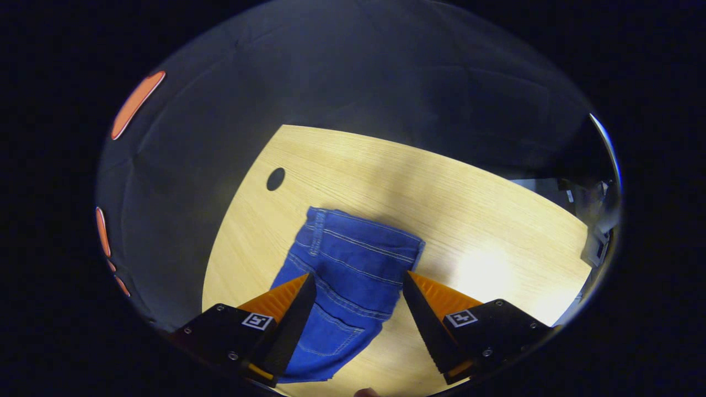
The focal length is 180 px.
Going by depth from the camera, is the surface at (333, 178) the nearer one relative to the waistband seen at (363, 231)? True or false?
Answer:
False.
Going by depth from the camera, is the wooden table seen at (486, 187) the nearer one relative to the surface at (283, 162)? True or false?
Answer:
True.
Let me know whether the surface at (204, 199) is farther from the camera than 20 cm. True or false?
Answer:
True.
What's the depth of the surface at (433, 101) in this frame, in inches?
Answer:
19 in.
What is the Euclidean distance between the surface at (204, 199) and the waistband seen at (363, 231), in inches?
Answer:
16 in.
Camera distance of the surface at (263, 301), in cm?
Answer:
9 cm.
